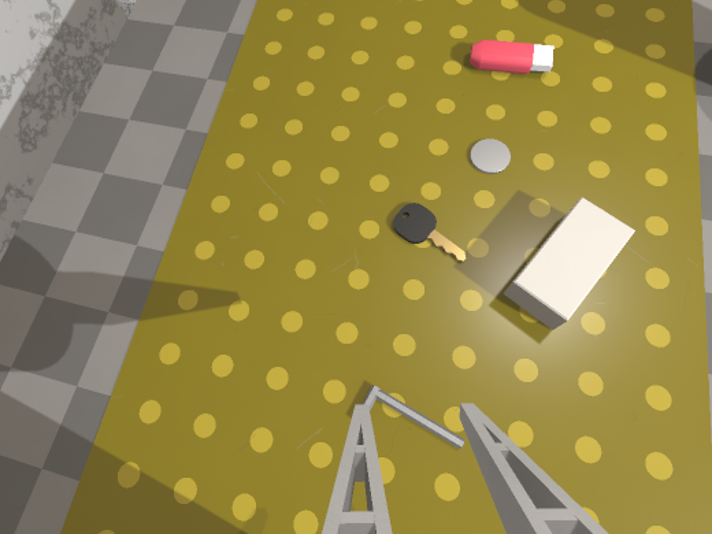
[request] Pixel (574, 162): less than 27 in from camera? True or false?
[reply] True
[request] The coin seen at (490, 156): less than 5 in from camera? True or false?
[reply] False
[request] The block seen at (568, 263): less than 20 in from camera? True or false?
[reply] True
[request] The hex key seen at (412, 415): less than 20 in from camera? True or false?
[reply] True
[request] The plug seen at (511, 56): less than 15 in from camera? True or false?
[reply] True
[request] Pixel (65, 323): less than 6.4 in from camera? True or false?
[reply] False
